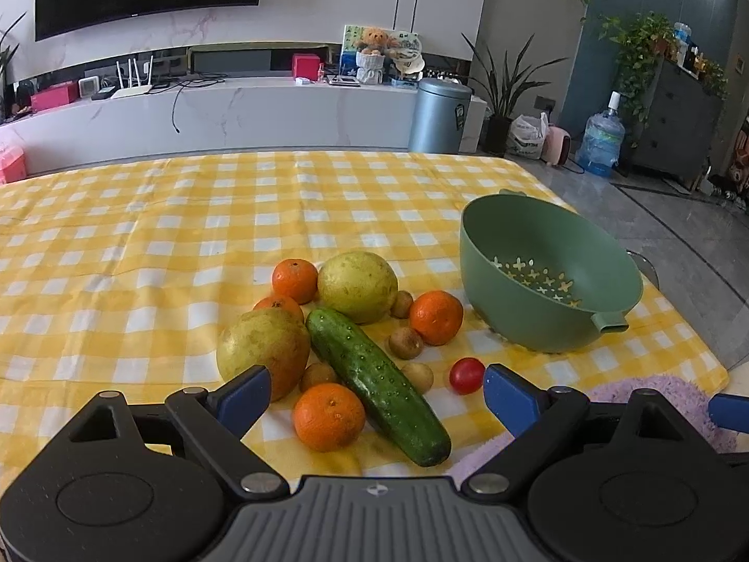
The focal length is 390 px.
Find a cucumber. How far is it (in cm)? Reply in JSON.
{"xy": [378, 384], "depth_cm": 25.1}
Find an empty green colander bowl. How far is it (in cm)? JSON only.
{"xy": [549, 274], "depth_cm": 43.5}
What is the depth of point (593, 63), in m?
2.023
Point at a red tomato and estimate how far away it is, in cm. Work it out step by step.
Pixel: (467, 375)
Edge pixels: (462, 395), (469, 357)
Span in the image = √((469 - 462)² + (395 - 357)²) = 39 px
True span ≈ 3.0 cm
Depth = focal length × true span / span in the image = 390 × 3.0 / 39 = 30.0 cm
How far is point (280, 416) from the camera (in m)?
0.256
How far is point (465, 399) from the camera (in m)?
0.290
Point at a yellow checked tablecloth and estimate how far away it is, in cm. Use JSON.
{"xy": [115, 243], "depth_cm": 38.4}
